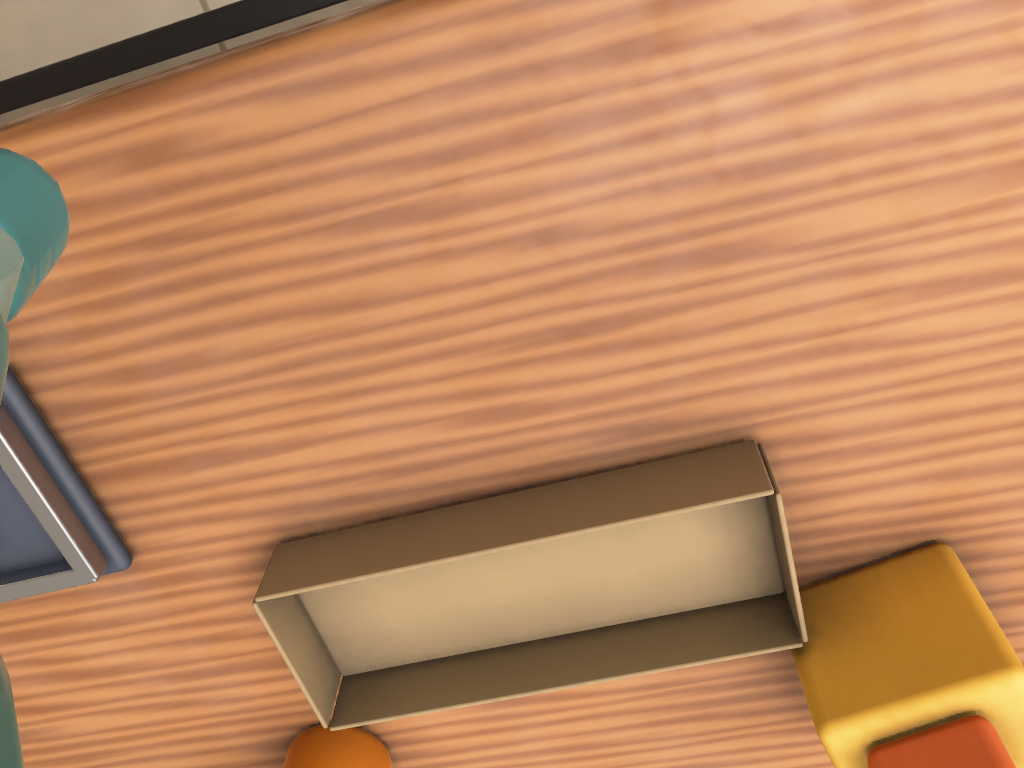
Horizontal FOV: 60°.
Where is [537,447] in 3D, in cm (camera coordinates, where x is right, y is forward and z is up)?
(1.3, 47.0, -3.4)

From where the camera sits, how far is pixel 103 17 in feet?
3.703

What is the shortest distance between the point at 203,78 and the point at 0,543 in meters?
0.294

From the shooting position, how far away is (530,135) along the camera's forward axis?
0.389 metres

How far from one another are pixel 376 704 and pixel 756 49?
0.401m

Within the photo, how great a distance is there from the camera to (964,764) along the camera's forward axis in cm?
39.4

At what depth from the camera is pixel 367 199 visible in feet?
1.333

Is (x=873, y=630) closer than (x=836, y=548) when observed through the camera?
Yes

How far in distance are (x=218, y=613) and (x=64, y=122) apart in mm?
292

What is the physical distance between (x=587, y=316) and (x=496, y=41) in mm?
133

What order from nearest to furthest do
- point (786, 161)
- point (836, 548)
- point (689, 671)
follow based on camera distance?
point (786, 161)
point (836, 548)
point (689, 671)

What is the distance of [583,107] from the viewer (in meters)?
0.383

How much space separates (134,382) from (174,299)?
0.056 meters

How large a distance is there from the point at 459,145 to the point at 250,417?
18.3 centimetres

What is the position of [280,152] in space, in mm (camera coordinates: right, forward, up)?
(-103, 397, 103)

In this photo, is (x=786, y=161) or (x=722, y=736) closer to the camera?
(x=786, y=161)

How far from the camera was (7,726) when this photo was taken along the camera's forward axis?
0.061 meters

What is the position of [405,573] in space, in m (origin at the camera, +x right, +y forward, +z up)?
(-0.060, 0.501, -0.107)

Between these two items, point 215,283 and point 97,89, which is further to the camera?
point 97,89

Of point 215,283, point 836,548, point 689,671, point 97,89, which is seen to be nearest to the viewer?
point 215,283

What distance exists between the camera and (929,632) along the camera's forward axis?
17.47 inches

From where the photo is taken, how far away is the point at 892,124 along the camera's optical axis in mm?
382

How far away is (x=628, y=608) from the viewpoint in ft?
1.667
